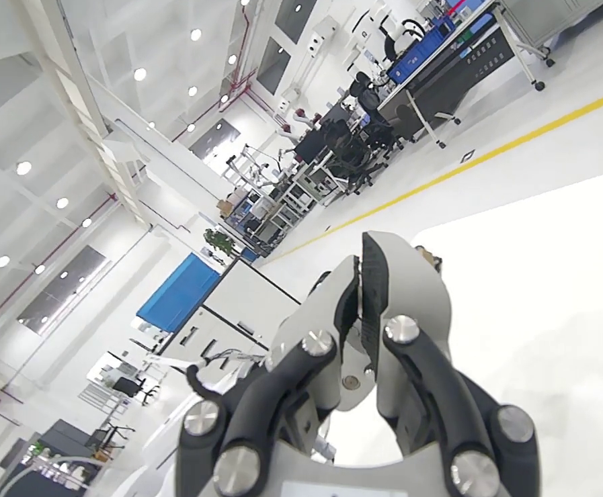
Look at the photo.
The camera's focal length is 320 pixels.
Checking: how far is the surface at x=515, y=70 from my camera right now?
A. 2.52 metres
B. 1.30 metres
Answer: A
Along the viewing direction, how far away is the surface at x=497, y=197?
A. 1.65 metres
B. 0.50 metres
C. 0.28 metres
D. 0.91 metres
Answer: A
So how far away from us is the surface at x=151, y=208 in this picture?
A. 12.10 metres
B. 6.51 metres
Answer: B
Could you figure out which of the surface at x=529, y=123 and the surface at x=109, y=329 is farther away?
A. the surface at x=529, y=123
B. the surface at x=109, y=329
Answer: B
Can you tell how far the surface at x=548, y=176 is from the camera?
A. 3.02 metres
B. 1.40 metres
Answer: B
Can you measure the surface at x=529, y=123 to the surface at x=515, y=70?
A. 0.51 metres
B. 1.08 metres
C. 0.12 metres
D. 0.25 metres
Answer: B
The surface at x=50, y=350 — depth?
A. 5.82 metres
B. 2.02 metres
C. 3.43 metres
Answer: A
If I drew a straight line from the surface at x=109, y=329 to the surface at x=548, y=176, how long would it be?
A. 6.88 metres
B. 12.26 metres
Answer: A
